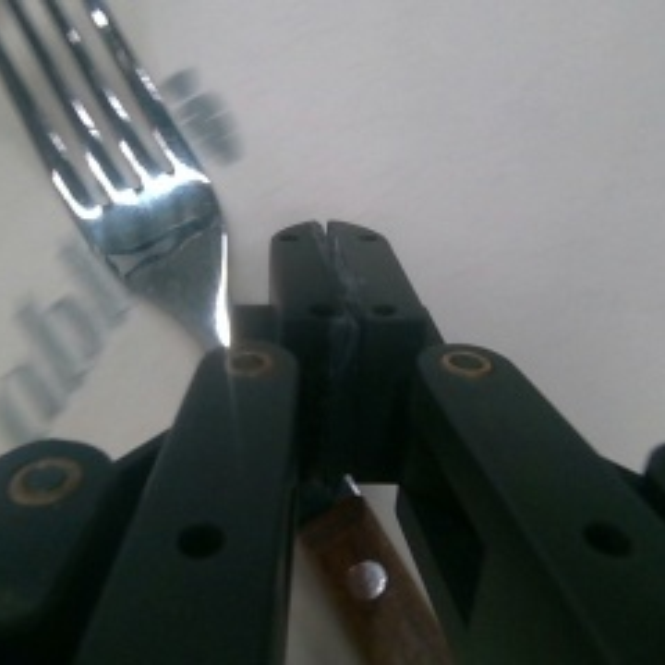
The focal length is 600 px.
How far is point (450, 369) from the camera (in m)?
0.078
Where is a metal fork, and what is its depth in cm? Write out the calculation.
Position in the image: (134, 187)
Endpoints: (59, 194), (177, 127)
Span in the image = √((177 − 59)² + (194 − 127)²) = 136 px
Real span ≈ 2.5 cm
Distance from the camera = focal length × real span ÷ span in the image = 600 × 2.5 ÷ 136 = 11.0 cm
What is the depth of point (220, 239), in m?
0.110
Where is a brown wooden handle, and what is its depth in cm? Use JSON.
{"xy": [392, 622], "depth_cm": 9.5}
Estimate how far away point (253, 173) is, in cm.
11.1
